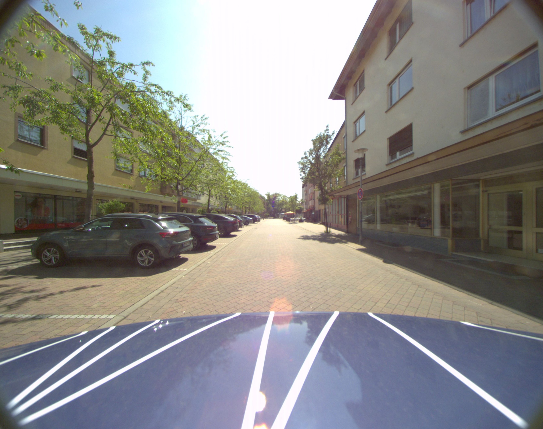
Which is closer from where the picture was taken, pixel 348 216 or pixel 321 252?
pixel 321 252

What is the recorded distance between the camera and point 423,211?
14.3m

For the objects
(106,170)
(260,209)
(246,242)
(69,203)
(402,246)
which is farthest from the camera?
(260,209)

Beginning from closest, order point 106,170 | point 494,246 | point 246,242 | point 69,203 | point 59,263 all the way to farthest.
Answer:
point 59,263 < point 494,246 < point 246,242 < point 69,203 < point 106,170

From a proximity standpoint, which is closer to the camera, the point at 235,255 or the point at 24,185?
the point at 235,255

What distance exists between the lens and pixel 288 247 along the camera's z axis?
374 inches

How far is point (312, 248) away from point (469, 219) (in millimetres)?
9196

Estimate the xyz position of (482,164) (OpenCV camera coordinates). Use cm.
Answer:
(619, -153, 561)

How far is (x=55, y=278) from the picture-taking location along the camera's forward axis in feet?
16.3

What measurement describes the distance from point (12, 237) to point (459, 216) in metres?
24.6

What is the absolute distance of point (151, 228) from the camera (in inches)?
217

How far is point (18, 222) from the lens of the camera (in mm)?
10122

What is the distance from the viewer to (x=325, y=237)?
13.7 meters

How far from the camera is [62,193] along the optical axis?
39.5 ft

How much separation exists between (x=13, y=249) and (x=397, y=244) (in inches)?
652

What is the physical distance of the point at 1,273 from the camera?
5242mm

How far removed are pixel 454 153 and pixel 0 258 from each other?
14.8 metres

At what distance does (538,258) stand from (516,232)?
0.87 meters

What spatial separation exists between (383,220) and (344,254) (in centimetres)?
749

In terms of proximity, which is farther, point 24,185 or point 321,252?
point 24,185

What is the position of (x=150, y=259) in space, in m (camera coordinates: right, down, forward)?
(-3.33, 1.17, 5.21)

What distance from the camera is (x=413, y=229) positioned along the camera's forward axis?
373 inches

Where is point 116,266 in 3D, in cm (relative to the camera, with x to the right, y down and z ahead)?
(-499, 160, 611)
